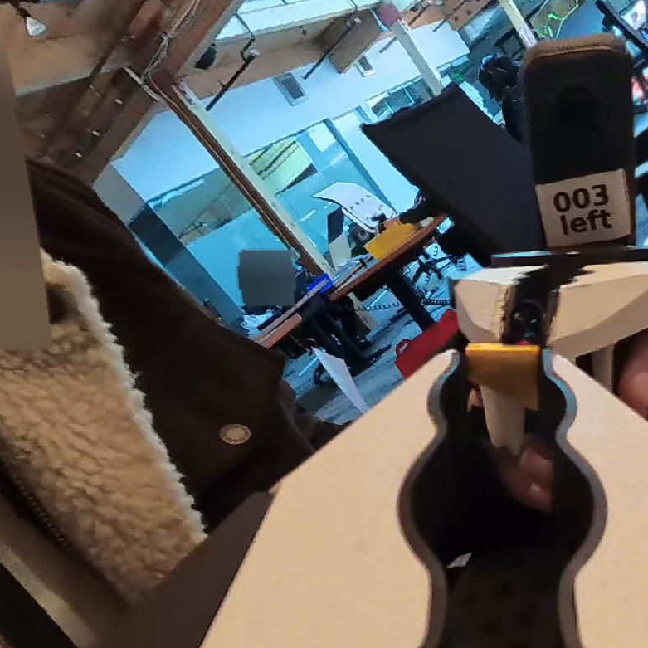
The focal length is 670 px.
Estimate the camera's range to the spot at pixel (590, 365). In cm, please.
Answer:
roughly 19.3 centimeters
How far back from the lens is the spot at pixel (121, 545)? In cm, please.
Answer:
roughly 29.7 centimeters
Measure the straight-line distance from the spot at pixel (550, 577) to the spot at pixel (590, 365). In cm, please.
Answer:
roughly 13.5 centimeters
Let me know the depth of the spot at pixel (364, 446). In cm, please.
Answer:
roughly 10.4 centimeters
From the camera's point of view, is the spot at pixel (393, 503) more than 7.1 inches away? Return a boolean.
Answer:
false
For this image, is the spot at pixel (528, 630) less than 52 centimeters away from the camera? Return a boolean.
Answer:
true
